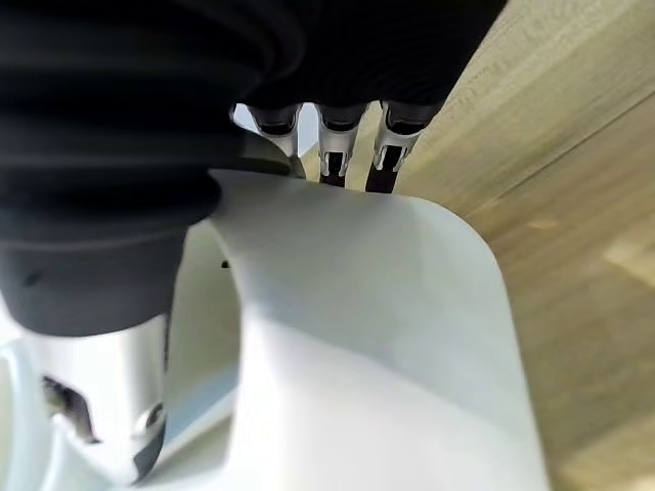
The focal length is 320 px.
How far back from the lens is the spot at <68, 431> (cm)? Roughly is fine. 7 centimetres.
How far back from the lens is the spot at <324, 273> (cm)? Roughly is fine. 9 centimetres.
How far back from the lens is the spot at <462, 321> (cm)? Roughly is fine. 10 centimetres.
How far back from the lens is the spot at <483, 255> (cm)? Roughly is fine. 13 centimetres.
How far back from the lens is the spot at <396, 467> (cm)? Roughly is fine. 7 centimetres.
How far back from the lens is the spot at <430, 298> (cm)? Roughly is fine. 10 centimetres.
